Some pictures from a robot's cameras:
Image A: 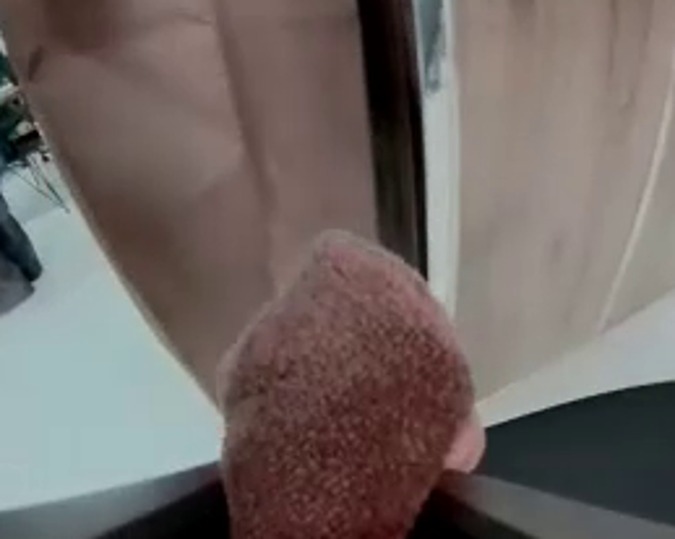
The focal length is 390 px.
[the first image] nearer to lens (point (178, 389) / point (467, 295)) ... point (467, 295)
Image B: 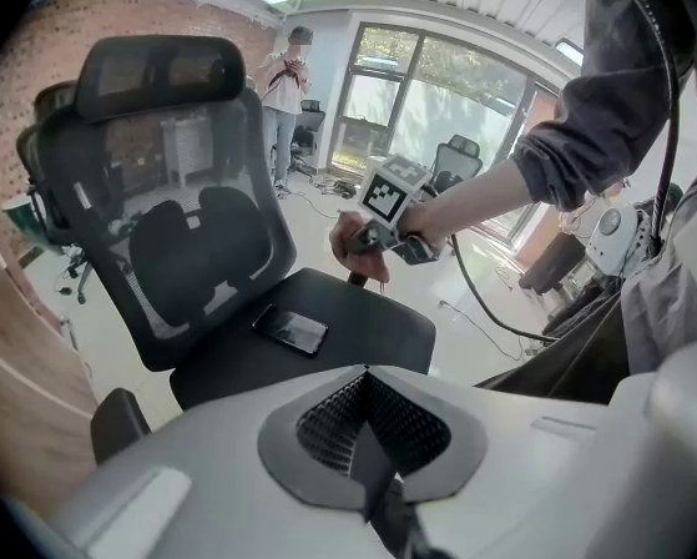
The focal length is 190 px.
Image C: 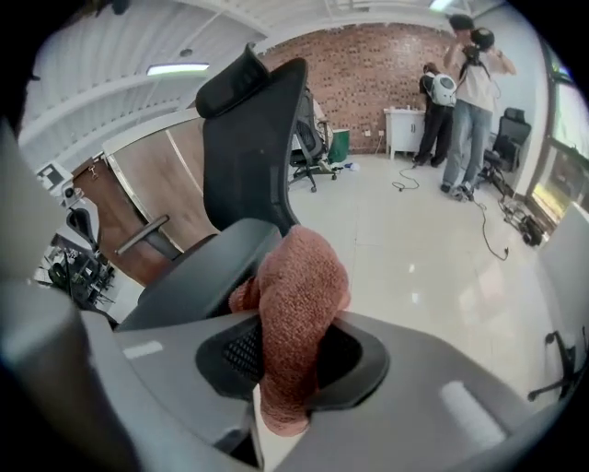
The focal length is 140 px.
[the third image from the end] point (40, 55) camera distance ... 195 millimeters
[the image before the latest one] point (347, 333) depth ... 432 millimeters
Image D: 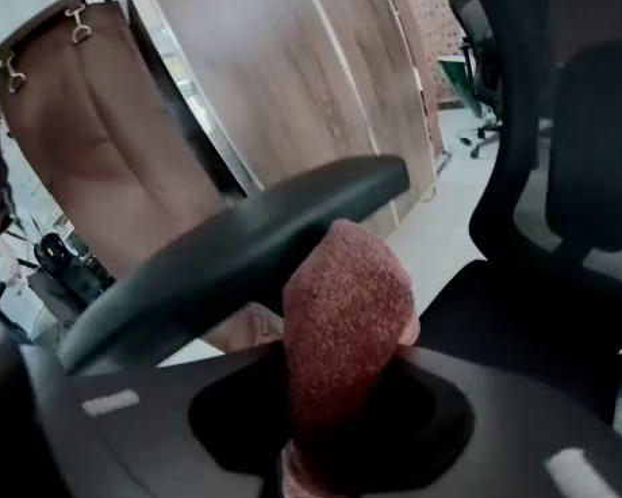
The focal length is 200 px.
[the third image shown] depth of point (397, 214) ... 992 millimeters
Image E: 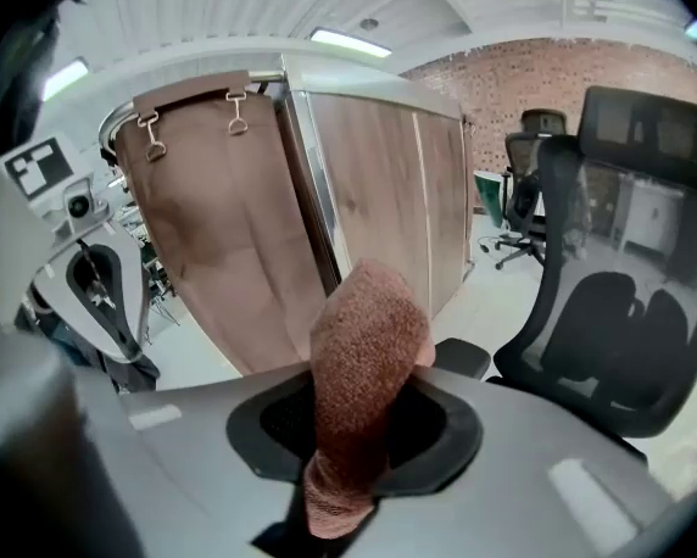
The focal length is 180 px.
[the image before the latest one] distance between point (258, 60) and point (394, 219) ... 592 millimeters
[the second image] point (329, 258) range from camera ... 1399 millimeters
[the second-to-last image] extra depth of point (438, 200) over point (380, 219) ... 308 millimeters
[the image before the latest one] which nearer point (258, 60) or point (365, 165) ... point (365, 165)
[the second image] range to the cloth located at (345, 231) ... 363 millimeters
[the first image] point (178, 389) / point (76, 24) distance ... 1065 millimeters
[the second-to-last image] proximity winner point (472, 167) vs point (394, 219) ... point (394, 219)
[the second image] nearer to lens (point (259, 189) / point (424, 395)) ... point (424, 395)
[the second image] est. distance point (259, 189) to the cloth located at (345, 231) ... 280 millimeters
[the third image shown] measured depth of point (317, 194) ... 1492 millimeters
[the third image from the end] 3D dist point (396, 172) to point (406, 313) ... 1772 millimeters
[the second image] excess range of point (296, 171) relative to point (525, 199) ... 2627 millimeters
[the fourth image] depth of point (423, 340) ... 181 millimeters
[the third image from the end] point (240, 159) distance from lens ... 385 millimeters
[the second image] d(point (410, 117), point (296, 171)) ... 1992 millimeters
